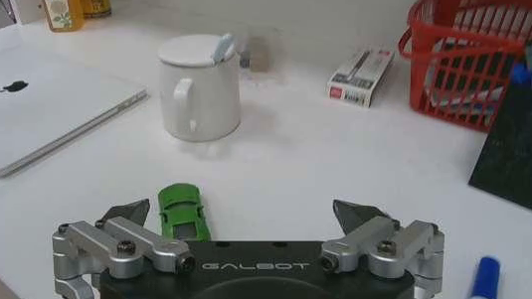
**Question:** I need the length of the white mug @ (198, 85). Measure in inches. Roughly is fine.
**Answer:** It's 5 inches long.

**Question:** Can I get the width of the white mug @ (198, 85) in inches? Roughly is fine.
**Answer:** Something like 3 inches.

